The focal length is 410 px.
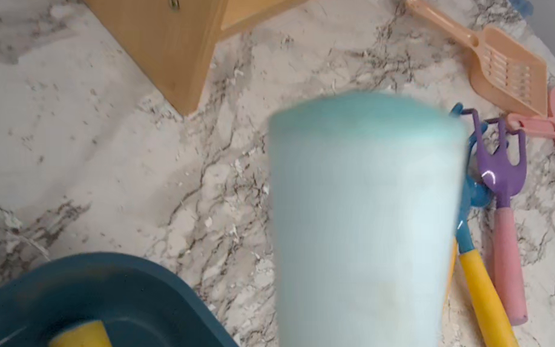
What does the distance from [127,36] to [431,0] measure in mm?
340

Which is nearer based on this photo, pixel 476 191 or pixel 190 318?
pixel 190 318

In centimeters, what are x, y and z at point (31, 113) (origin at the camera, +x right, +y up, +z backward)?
(-14.9, 3.1, -29.0)

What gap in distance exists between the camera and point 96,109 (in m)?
0.304

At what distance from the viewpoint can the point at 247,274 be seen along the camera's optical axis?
0.922ft

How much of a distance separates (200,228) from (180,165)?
45mm

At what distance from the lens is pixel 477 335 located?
0.311m

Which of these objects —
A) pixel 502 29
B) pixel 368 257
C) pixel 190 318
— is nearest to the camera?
pixel 368 257

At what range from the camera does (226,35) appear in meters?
0.281

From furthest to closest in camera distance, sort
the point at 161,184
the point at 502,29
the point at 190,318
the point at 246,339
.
the point at 502,29
the point at 161,184
the point at 246,339
the point at 190,318

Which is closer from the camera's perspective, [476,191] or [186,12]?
[186,12]

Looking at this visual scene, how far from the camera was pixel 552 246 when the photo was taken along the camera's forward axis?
0.383 m

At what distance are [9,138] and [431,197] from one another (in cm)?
29.3

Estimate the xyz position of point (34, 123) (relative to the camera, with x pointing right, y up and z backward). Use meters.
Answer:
(-0.146, 0.025, -0.288)

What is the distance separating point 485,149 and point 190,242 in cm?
28.0

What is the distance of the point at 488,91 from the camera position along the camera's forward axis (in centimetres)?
43.2

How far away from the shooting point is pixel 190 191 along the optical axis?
29.7cm

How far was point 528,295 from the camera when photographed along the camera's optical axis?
1.140 feet

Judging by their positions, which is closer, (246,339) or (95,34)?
(246,339)

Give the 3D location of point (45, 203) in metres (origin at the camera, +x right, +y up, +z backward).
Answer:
(-0.134, -0.020, -0.267)

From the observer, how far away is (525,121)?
0.436 meters

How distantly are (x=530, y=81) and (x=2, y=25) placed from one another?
48.7 cm

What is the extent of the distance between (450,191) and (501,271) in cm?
34.3
